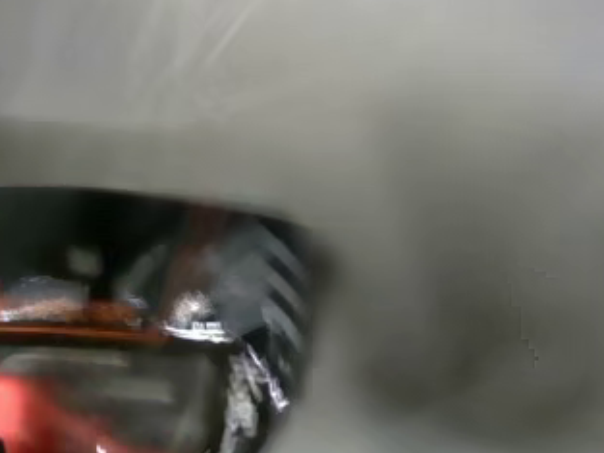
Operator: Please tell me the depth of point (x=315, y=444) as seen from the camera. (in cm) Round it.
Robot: 12
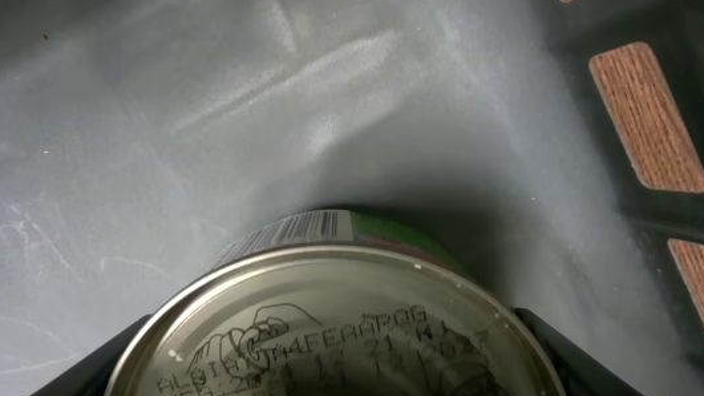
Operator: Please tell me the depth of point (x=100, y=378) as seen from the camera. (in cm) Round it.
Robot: 6
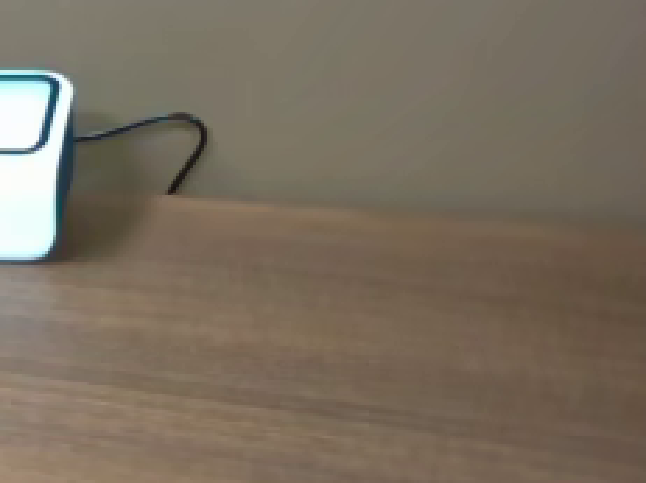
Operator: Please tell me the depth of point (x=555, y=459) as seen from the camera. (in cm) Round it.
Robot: 42
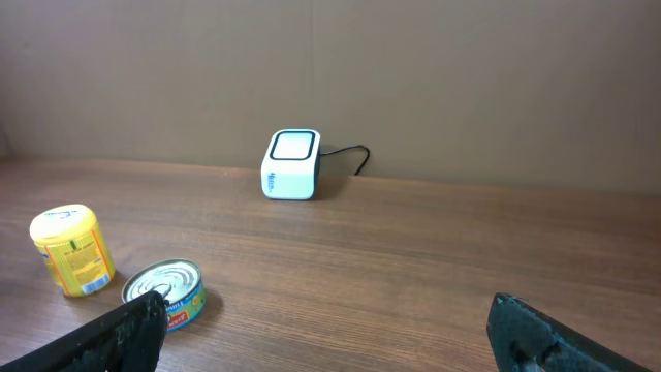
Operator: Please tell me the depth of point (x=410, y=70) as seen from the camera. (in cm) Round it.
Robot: 56
